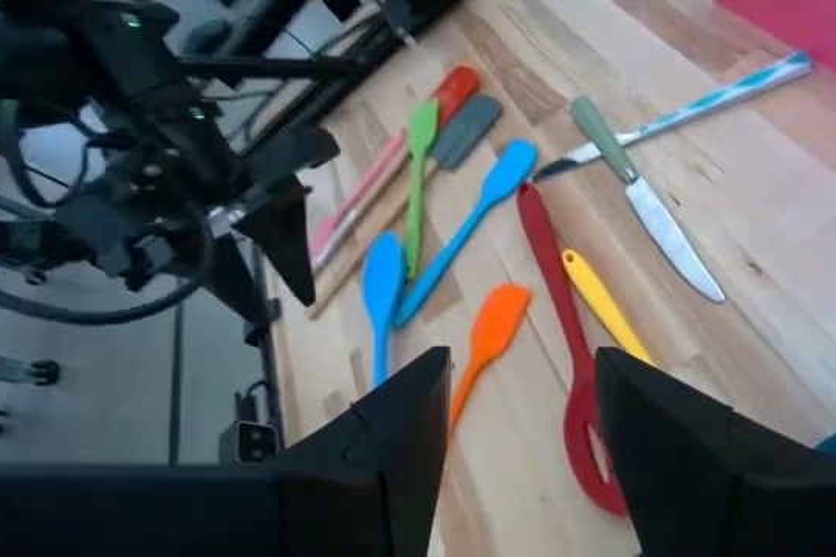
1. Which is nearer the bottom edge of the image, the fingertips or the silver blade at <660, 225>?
The fingertips
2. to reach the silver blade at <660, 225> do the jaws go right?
Yes
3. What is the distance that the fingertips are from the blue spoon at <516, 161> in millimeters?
375 mm
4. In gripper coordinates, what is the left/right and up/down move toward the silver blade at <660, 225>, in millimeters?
121 mm to the right and 34 mm down
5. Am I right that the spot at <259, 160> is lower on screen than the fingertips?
No
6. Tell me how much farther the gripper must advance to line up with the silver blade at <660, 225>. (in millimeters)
257 mm
